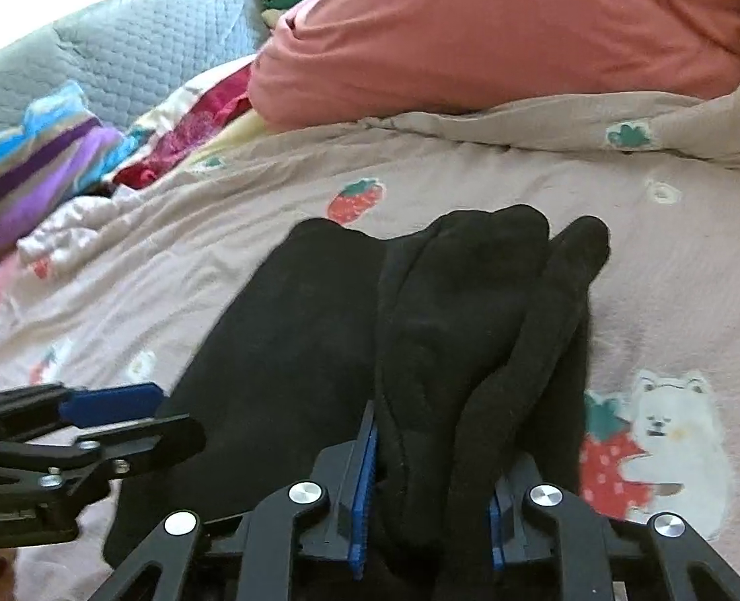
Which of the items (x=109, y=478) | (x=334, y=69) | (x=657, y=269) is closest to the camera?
(x=109, y=478)

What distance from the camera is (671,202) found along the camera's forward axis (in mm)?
247

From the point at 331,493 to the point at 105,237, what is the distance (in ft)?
2.029

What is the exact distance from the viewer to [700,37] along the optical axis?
0.243 meters

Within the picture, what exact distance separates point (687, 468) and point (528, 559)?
0.130m

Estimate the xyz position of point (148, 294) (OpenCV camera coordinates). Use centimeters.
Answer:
(-23.5, -0.7, 39.1)

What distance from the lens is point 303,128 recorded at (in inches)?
21.93

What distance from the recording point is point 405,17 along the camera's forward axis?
357mm

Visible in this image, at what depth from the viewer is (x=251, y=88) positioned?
2.013ft

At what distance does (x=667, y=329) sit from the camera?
0.589ft

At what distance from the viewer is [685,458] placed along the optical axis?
13.2cm

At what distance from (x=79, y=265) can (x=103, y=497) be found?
22.64 inches

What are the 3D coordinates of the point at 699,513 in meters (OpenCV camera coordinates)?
(0.132, 0.088, 0.112)

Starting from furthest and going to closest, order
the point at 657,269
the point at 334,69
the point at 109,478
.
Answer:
the point at 334,69, the point at 657,269, the point at 109,478

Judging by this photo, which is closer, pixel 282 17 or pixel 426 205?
pixel 426 205

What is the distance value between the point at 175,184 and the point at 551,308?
0.606 meters

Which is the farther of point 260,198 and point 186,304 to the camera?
point 260,198

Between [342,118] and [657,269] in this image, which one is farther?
[342,118]

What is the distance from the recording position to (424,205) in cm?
34.0

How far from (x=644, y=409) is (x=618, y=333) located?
47 mm

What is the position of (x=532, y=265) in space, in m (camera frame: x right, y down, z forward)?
(0.061, -0.014, 0.147)

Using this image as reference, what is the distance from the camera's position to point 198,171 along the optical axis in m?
0.571

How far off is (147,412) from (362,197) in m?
0.274
